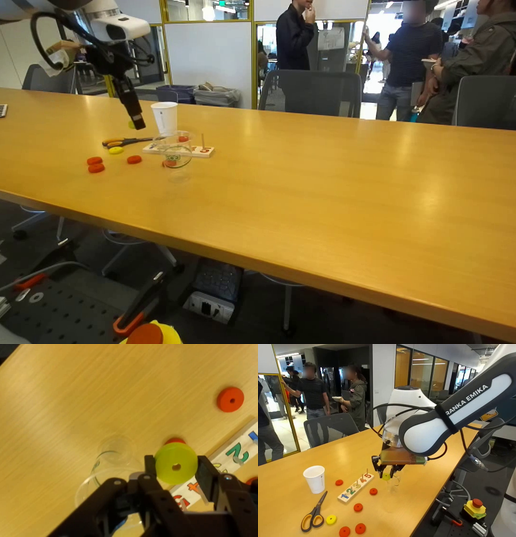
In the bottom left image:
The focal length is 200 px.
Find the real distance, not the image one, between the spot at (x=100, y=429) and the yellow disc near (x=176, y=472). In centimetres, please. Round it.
16 centimetres.
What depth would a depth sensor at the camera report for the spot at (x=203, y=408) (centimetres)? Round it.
29 centimetres.
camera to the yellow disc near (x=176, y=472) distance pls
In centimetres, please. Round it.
16 centimetres.
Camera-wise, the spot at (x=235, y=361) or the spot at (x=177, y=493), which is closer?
The spot at (x=235, y=361).
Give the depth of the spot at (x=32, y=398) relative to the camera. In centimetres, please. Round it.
27 centimetres.
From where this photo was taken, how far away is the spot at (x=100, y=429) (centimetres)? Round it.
29 centimetres.
